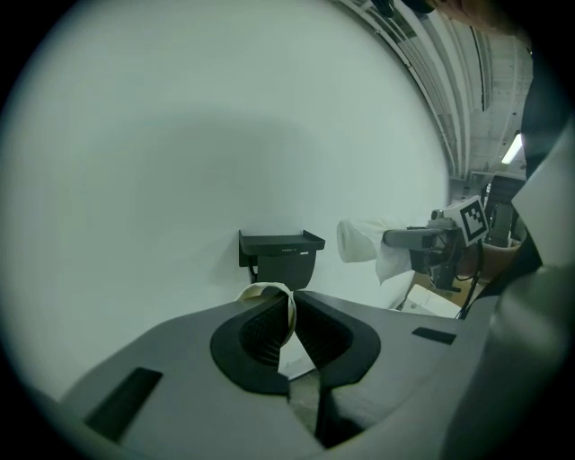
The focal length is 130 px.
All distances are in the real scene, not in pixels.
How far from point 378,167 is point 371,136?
0.460 feet

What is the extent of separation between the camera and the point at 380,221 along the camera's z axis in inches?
8.62

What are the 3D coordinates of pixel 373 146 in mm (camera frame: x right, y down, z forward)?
(363, -344, 467)

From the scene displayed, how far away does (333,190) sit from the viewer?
409 mm

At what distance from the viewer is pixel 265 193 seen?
1.037 ft

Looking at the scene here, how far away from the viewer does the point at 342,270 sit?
521 mm

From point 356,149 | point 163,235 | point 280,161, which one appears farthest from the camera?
point 356,149

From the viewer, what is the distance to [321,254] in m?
0.44

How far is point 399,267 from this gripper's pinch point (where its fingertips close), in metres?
0.21

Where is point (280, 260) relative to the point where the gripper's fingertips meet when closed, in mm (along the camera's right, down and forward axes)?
(-21, 10, 155)

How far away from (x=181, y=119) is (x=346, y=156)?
470mm

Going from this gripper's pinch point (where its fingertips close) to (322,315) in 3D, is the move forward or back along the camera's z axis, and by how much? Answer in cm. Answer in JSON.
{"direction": "back", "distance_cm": 3.4}

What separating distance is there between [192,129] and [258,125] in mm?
145

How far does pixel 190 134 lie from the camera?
0.21m

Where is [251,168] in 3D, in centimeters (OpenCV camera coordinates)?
(-8.2, -13.6, 28.8)

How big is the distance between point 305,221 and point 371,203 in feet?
1.16

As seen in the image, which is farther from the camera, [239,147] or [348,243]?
[239,147]

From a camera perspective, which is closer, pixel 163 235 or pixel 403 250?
pixel 403 250

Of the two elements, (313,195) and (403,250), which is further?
(313,195)

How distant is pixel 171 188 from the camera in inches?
8.66

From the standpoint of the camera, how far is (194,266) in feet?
0.90

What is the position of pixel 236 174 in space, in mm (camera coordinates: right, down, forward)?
(-111, -118, 277)

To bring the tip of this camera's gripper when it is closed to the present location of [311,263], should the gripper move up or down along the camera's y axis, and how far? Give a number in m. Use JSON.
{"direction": "down", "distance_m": 0.028}

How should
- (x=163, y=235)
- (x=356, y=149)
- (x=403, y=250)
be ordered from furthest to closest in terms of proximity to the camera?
(x=356, y=149)
(x=163, y=235)
(x=403, y=250)

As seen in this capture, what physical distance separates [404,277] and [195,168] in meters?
1.79

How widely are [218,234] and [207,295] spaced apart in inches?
6.67

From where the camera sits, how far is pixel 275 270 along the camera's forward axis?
0.27 metres
